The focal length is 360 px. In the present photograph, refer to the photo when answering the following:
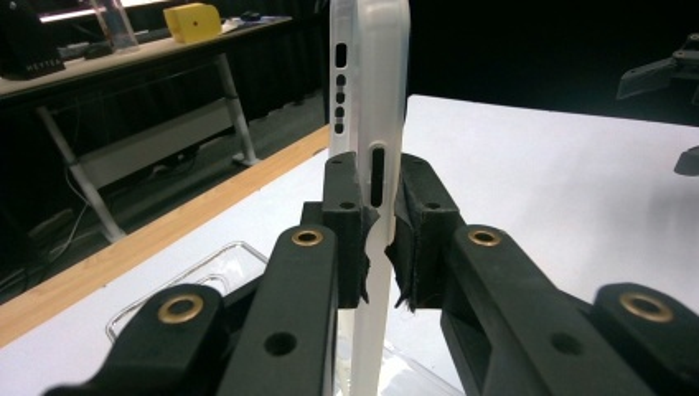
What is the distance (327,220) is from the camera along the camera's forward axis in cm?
8.2

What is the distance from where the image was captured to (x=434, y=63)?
1006 mm

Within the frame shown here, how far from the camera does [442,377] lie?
23.9 cm

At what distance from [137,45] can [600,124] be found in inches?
51.30

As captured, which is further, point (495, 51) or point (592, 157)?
point (495, 51)

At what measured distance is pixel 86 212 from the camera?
163.7cm

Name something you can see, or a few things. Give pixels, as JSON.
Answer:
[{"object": "phone case", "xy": [370, 108]}]

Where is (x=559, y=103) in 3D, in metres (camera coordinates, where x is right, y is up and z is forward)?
(0.453, 0.201, 0.758)

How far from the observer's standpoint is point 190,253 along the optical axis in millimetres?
378

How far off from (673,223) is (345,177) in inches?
15.36

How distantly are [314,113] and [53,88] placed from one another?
177.1cm

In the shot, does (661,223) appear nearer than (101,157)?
Yes

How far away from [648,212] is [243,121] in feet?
5.720

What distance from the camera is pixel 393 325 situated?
0.276m

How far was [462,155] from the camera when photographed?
1.603 feet

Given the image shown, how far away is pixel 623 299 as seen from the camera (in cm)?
6.1

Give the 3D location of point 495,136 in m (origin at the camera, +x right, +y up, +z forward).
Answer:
(0.219, 0.091, 0.528)

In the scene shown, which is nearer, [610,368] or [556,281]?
[610,368]
